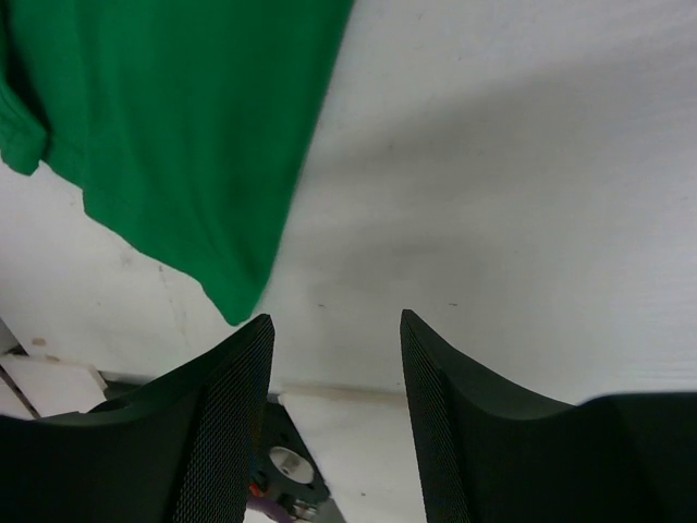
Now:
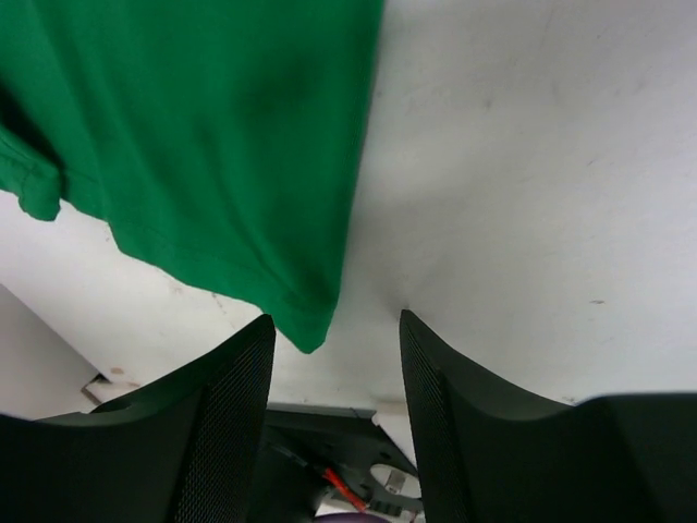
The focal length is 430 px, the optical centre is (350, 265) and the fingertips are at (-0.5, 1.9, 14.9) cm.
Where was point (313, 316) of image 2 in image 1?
[244, 293]
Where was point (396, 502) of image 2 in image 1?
[290, 490]
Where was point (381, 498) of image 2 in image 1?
[276, 487]
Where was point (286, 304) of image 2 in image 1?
[224, 280]
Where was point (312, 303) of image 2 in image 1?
[246, 281]
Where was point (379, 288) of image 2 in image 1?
[299, 273]
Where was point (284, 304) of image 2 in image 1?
[223, 279]
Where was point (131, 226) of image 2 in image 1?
[103, 194]
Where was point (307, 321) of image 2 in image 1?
[239, 297]
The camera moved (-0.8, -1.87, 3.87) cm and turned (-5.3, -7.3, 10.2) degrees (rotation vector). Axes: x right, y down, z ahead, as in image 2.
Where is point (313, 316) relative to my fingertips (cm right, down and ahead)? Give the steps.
Match in image 1: (244, 293)
Lens distortion: small
Corrected for the turn = (244, 293) rotated by (5.3, 7.3, -10.2) degrees = (304, 266)
Shift in y = 266 - 316 = -50 px
Pixels from centre = 266 - 265 = 1 px
Depth = (focal length · move down - pixels from centre · move ahead) / shift = (430 · (-1.87) - 1 · 3.87) / (-50) = (-804.1 - 3.87) / (-50) = -807.97 / (-50) = 16.2 cm
Right of the camera = (x - centre x) · depth / focal length = (313 - 350) · 16.2 / 430 = -1.4 cm
Down from the camera = (y - centre y) · depth / focal length = (316 - 265) · 16.2 / 430 = 1.9 cm
From the fingertips = (right, down, depth) - fingertips = (-1.4, 1.9, 16.2) - (-0.5, 1.9, 14.9) = (-0.9, 0.0, 1.3) cm
If I closed now, would that point be between the fingertips? maybe
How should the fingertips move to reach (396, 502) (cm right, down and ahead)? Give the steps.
Match in image 1: (290, 490)
Lens distortion: small
Corrected for the turn = (290, 490) rotated by (5.3, 7.3, -10.2) degrees = (382, 443)
Shift in y = 443 - 502 = -59 px
Pixels from centre = 443 - 265 = 178 px
Depth = (focal length · move down - pixels from centre · move ahead) / shift = (430 · (-1.87) - 178 · 3.87) / (-59) = (-804.1 - 688.86) / (-59) = -1492.96 / (-59) = 25.3 cm
Right of the camera ≈ 2.8 cm
Down from the camera ≈ 14.1 cm
From the fingertips = (right, down, depth) - fingertips = (2.8, 14.1, 25.3) - (-0.5, 1.9, 14.9) = (3.3, 12.2, 10.4) cm
If I closed now, would that point be between the fingertips? no
